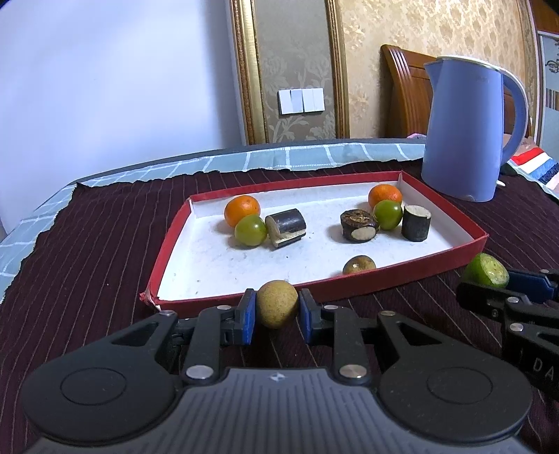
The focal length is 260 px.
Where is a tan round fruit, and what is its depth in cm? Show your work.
Pixel: (277, 303)
Endpoints: (277, 279), (277, 328)
Apparent size = 328 − 279 = 49 px
Physical size ≈ 2.8 cm
Distance from the camera = focal length × physical size / apparent size = 260 × 2.8 / 49 = 14.9 cm
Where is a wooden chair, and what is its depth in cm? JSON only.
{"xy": [402, 94], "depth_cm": 89.0}
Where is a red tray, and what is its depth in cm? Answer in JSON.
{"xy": [164, 251], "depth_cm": 23.6}
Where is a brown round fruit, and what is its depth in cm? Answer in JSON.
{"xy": [359, 265], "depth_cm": 20.6}
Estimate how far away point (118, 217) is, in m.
0.392
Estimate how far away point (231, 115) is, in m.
0.903
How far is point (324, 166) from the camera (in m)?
0.498
